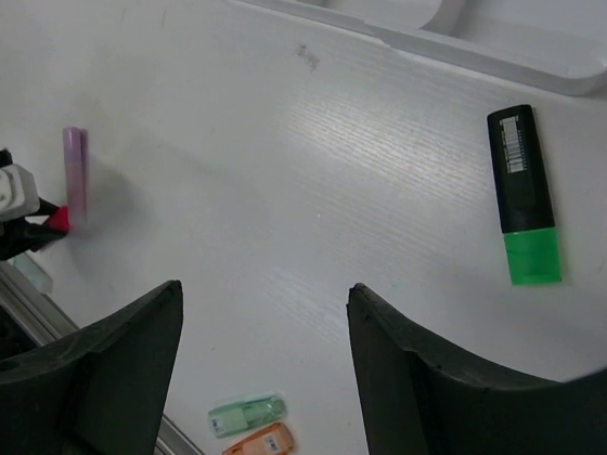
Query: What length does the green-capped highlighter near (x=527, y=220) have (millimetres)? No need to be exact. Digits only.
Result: 104
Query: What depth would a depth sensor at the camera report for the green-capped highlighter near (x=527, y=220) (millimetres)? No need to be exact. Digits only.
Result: 242
